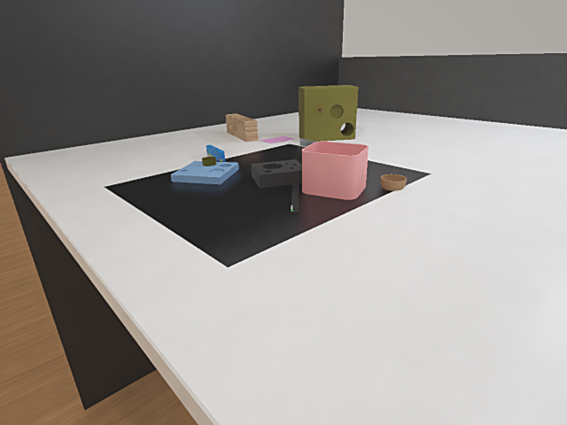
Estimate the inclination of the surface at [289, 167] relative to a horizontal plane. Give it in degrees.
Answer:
2 degrees
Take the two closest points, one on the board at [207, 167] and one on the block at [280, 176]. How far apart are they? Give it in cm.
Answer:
4 cm
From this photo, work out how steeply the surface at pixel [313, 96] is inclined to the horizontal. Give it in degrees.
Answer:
90 degrees
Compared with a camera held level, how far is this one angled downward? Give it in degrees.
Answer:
23 degrees
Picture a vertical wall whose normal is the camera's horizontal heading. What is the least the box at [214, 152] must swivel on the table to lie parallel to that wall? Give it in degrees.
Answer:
57 degrees
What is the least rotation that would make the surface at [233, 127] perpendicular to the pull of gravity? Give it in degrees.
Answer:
90 degrees
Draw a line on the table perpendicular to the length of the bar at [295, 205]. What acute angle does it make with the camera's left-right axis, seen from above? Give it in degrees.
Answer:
3 degrees
